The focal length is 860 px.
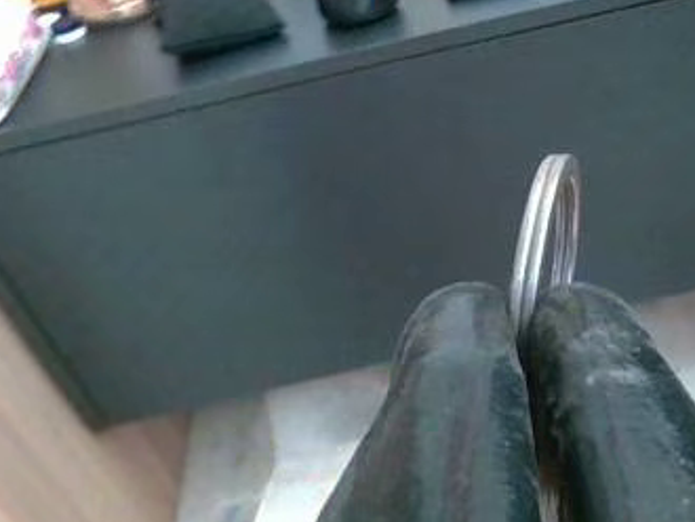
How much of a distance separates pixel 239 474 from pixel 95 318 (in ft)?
1.238

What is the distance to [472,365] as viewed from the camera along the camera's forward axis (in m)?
0.071

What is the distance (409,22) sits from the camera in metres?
0.737

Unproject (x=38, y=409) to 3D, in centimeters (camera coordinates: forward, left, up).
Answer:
(87.1, 30.0, -14.7)

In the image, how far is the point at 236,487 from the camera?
1.132 m

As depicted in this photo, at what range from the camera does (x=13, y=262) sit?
2.700 ft

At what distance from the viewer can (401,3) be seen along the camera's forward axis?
30.41 inches

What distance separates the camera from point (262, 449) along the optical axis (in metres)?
1.176

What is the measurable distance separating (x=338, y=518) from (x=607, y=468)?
2.0cm

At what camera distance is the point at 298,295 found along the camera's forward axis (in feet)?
2.831

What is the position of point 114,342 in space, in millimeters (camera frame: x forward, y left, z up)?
(884, 230, -83)

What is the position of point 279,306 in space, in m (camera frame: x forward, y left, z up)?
(0.868, 0.067, -0.046)

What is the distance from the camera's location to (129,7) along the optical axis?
892 millimetres

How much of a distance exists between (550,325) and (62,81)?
78.9cm

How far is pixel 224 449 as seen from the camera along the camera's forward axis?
3.921 feet

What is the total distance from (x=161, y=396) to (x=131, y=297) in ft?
0.437
